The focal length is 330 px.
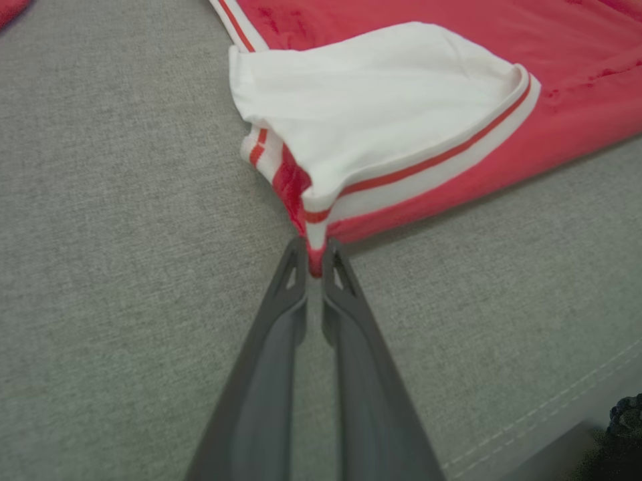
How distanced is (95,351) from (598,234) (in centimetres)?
22.0

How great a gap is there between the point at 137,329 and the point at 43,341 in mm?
29

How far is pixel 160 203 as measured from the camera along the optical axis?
0.409 ft

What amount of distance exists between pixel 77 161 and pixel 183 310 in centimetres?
7.9

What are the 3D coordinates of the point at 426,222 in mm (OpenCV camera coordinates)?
(46, -8, 143)

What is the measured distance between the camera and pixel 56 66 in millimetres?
147

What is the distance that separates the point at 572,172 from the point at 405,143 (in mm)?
110

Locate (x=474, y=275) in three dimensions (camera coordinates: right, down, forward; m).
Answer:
(0.064, 0.014, 0.139)

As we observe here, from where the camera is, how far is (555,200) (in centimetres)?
16.3

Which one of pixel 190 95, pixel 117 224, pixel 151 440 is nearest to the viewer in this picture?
pixel 151 440

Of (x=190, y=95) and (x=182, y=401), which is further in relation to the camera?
(x=190, y=95)

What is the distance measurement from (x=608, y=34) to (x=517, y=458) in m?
0.293

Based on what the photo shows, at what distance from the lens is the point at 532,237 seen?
0.498 ft

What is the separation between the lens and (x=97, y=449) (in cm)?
9.3

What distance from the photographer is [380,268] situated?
131 mm

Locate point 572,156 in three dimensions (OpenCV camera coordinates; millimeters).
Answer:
(129, -43, 169)

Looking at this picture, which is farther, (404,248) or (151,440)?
(404,248)

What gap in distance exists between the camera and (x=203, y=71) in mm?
159

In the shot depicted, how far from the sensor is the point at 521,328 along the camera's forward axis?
13.5 centimetres

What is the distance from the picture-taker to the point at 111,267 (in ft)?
0.368

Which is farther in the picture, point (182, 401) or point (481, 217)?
point (481, 217)

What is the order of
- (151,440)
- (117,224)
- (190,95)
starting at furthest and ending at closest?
(190,95) → (117,224) → (151,440)

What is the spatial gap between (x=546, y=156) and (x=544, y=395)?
0.107 meters
